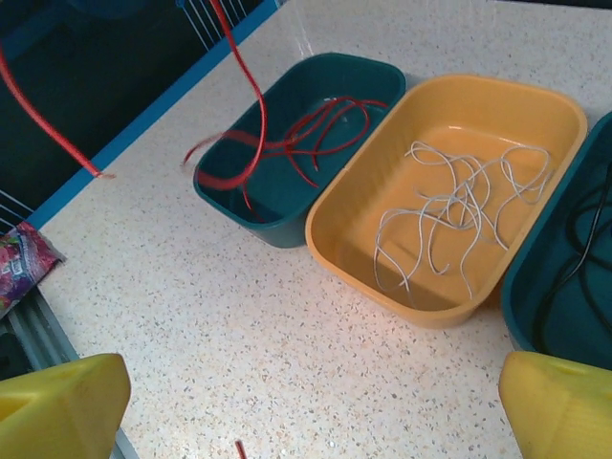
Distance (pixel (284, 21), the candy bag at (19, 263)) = 22.5 inches
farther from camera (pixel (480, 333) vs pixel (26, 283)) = Pixel (26, 283)
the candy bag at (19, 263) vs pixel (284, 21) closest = The candy bag at (19, 263)
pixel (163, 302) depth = 16.6 inches
